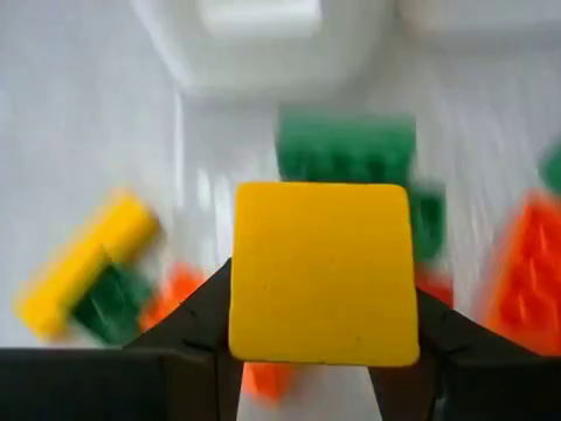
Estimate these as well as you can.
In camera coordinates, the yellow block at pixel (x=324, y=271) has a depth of 0.064 metres.
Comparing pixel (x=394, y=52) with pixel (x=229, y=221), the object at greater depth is pixel (x=394, y=52).
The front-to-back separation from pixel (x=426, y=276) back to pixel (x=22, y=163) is 0.057 metres.
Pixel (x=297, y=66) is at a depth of 0.206 metres.
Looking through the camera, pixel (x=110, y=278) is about 0.168 metres away.
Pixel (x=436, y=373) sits 0.062 metres from the camera.
